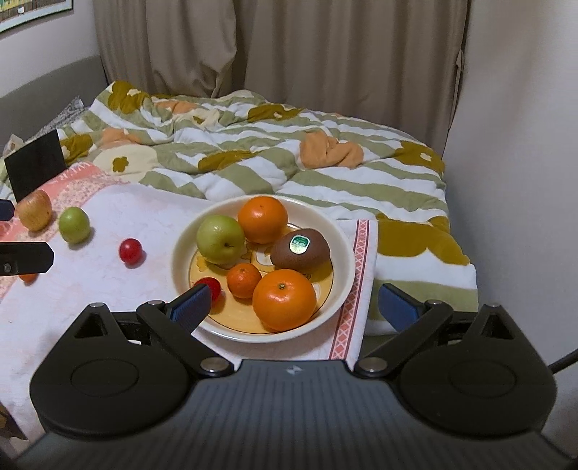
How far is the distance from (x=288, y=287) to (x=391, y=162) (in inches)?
30.93

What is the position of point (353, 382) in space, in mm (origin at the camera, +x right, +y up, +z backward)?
(13, -35, -51)

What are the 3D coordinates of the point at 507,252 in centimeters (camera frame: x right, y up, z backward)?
(58.2, -8.0, -55.9)

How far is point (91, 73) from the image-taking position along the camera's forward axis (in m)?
1.18

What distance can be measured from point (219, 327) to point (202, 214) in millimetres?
152

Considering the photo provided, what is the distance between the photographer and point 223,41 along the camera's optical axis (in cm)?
109.0

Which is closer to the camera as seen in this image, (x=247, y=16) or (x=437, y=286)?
(x=437, y=286)

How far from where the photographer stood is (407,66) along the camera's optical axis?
1085mm

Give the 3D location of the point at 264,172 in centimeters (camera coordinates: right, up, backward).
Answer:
(-7.8, 13.9, -74.1)

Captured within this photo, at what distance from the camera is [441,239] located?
46.8cm

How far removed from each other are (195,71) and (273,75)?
1.447 feet

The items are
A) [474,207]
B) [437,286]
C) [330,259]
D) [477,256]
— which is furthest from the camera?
[474,207]

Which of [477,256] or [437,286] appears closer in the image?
[437,286]

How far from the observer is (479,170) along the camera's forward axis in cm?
78.0

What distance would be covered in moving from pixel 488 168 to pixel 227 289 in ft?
2.89

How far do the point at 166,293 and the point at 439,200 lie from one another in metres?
0.74

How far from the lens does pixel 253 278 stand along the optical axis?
0.852ft

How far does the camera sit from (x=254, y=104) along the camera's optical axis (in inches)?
47.29

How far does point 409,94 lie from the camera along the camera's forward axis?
1.18 meters

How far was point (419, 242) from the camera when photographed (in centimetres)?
46.5

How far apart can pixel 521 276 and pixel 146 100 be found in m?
1.52

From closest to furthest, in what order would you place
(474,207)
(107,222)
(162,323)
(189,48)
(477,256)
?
1. (162,323)
2. (107,222)
3. (477,256)
4. (474,207)
5. (189,48)

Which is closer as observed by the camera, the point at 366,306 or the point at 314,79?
the point at 366,306
